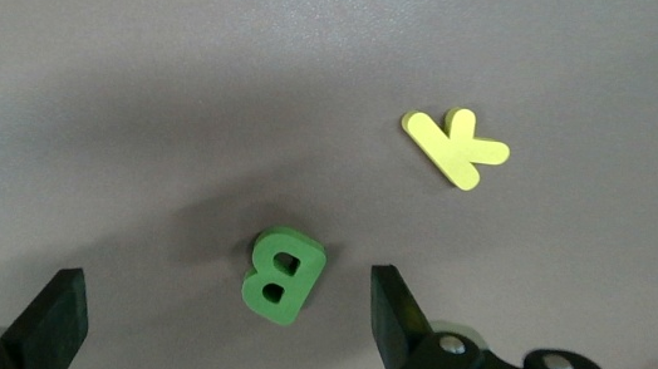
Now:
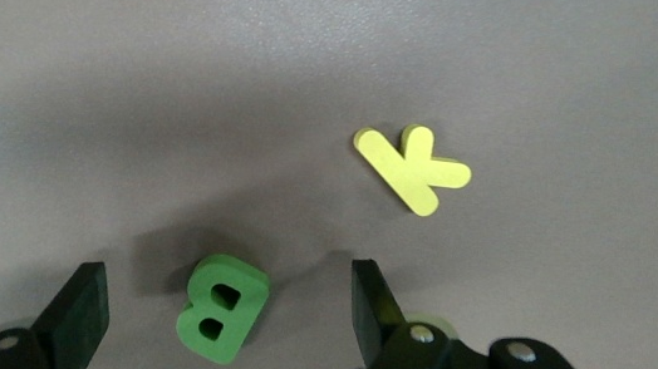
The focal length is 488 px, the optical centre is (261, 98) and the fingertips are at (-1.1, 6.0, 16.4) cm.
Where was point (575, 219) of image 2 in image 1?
[603, 193]
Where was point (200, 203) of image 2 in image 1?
[249, 179]
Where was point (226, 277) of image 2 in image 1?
[287, 246]
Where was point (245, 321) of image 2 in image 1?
[304, 286]
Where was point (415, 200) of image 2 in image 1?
[458, 175]
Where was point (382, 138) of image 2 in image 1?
[429, 120]
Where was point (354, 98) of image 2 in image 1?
[401, 84]
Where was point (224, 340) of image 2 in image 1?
[285, 303]
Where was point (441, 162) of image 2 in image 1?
[482, 141]
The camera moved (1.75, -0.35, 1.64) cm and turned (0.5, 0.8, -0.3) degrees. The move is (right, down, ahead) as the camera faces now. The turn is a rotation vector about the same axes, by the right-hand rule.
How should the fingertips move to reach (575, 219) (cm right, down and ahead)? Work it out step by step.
Same point in image 1: (603, 193)
Lens distortion: small
Without the rotation = (603, 193) rotated by (-0.5, -0.8, 0.3) degrees = (593, 198)
Parallax in y = 198 - 219 = -21 px
Pixels from centre = 198 - 98 = 100 px
Depth = (focal length * move down - pixels from centre * move ahead) / parallax = (488 * (-0.35) - 100 * 1.64) / (-21) = (-170.8 - 164) / (-21) = -334.8 / (-21) = 15.9 cm
Right of the camera ~ 10.4 cm
Down from the camera ~ 4.0 cm
Offset = (right, down, depth) - fingertips = (10.4, 4.0, 15.9) - (-1.1, 6.0, 16.4) = (11.5, -2.0, -0.5) cm
Between the fingers? no
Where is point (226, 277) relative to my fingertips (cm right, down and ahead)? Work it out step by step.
Same point in image 1: (287, 246)
Lens distortion: small
Without the rotation = (287, 246) rotated by (-0.5, -0.8, 0.3) degrees = (279, 251)
Parallax in x = 279 - 226 = 53 px
Pixels from centre = 279 - 261 = 18 px
Depth = (focal length * move right - pixels from centre * move ahead) / parallax = (488 * 1.75 - 18 * 1.64) / 53 = (854 - 29.52) / 53 = 824.48 / 53 = 15.6 cm
Right of the camera = (x - centre x) * depth / focal length = (226 - 261) * 15.6 / 488 = -1.1 cm
Down from the camera = (y - centre y) * depth / focal length = (277 - 98) * 15.6 / 488 = 5.7 cm
Offset = (right, down, depth) - fingertips = (-1.1, 5.7, 15.6) - (-1.1, 6.0, 16.4) = (0.0, -0.3, -0.8) cm
Between the fingers? yes
